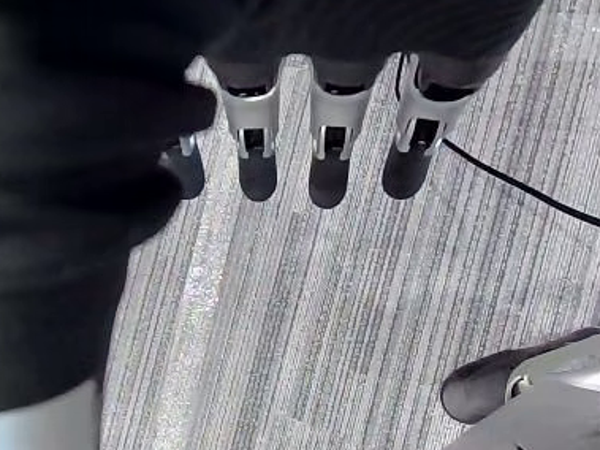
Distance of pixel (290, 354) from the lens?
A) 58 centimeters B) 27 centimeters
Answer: A
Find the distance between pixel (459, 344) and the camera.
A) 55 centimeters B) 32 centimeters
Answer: A
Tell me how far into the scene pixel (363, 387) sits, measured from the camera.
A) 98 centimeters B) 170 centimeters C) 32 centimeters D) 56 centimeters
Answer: D
